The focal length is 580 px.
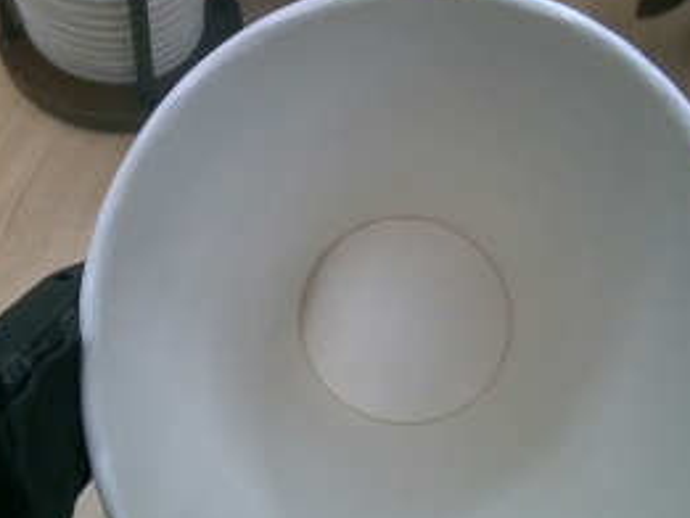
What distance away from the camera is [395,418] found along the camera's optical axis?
12.3 centimetres

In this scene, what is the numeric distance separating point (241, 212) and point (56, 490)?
4.9 centimetres

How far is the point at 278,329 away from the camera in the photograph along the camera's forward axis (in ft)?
0.380

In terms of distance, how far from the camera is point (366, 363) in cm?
12.5

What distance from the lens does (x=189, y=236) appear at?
3.45 inches

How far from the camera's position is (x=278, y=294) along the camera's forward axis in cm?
11.5

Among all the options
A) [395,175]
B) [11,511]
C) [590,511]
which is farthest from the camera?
[395,175]

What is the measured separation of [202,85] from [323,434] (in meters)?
0.066

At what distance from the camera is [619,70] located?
0.075m

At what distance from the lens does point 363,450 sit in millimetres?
107

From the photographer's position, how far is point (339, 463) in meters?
0.102

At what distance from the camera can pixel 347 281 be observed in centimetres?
12.6

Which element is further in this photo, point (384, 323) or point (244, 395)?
point (384, 323)

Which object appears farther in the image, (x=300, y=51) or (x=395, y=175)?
(x=395, y=175)

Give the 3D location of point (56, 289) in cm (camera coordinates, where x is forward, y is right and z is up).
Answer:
(7.9, -4.1, -0.4)

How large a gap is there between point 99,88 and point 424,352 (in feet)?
0.614

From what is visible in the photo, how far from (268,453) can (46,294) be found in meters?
0.044

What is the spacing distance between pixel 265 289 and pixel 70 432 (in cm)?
4.6

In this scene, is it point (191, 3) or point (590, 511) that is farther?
point (191, 3)

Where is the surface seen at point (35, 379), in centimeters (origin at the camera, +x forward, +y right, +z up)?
(6.4, -3.6, -1.4)

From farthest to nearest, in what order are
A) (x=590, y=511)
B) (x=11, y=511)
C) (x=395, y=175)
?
(x=395, y=175) → (x=590, y=511) → (x=11, y=511)

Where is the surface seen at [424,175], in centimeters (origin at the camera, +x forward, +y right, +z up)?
(10.7, 1.4, 1.5)
